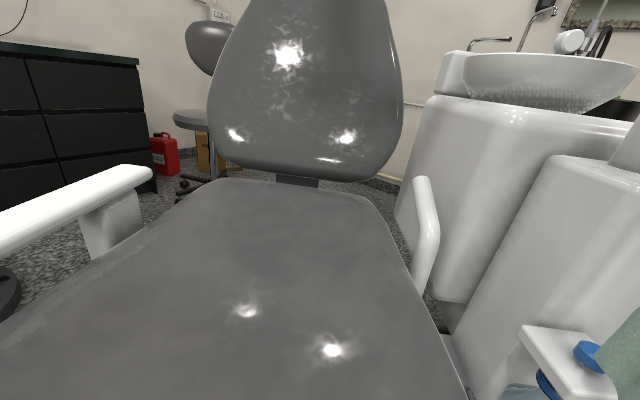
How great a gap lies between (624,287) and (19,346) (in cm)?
68.7

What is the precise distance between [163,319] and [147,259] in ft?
0.375

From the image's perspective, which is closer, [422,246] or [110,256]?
[110,256]

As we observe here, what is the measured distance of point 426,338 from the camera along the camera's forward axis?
28.3 centimetres

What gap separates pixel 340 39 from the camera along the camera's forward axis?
0.655m

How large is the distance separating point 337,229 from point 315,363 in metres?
0.261

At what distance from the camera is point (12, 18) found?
4.079ft

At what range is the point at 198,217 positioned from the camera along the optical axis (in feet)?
1.486

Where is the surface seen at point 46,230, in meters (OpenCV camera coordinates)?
(-0.318, 0.036, 0.292)

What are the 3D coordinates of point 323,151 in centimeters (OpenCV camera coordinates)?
(0.9, -12.0, 61.9)

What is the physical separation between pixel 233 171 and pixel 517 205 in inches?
77.91

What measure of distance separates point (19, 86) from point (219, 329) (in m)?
1.424

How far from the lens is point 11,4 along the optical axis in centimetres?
122.7

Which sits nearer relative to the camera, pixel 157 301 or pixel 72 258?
pixel 157 301

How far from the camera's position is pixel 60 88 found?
3.532 ft

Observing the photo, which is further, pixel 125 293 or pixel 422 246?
pixel 422 246

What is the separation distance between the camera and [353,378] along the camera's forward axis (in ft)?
0.749

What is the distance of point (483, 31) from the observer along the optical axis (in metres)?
1.475

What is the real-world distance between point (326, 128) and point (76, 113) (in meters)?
1.275

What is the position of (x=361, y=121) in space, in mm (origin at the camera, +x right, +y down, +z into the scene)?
(105, -198, 633)

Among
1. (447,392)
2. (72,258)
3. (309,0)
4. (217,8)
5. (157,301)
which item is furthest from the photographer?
(217,8)

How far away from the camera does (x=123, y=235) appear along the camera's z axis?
419 mm

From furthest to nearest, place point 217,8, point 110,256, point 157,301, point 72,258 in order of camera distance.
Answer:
point 217,8
point 72,258
point 110,256
point 157,301
